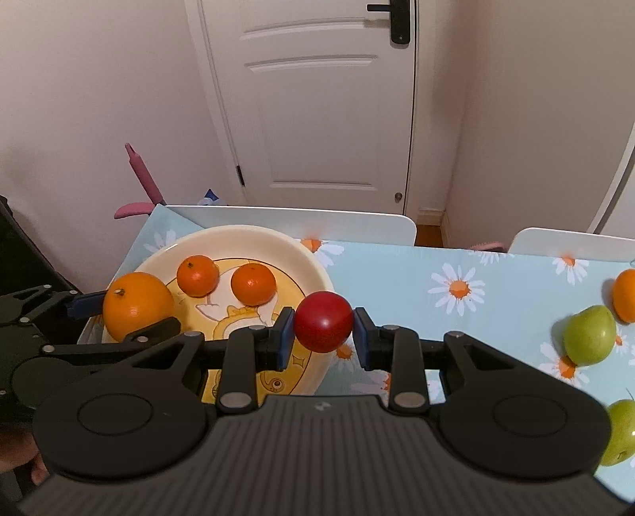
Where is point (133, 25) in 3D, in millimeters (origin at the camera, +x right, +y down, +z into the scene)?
(-569, -661, 568)

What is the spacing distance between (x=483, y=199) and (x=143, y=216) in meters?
1.05

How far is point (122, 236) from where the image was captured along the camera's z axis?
0.73 meters

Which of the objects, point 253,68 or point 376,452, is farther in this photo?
point 253,68

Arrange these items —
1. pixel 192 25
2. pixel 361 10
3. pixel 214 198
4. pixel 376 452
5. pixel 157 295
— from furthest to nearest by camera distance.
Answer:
pixel 214 198 > pixel 192 25 > pixel 361 10 > pixel 157 295 > pixel 376 452

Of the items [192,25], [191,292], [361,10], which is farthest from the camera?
[192,25]

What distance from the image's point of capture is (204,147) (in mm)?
1115

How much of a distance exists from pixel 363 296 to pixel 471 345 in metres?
0.17

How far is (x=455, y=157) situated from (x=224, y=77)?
98.5cm

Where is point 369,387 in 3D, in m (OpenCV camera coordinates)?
(0.035, 0.103, 0.194)

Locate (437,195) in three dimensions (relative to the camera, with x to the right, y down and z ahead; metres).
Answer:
(0.526, -0.219, 1.259)

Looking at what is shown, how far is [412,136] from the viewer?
1063 mm

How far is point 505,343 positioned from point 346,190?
1.16 meters

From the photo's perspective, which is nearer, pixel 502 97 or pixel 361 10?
pixel 502 97

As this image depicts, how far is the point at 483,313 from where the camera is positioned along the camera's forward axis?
223mm

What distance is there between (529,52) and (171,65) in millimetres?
1063

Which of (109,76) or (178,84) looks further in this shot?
(178,84)

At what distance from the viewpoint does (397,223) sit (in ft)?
0.87

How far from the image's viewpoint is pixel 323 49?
0.88m

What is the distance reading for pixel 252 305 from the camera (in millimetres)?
233

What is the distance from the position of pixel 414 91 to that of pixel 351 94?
0.766ft

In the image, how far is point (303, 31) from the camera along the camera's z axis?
83.4cm

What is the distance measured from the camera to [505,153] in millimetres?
609
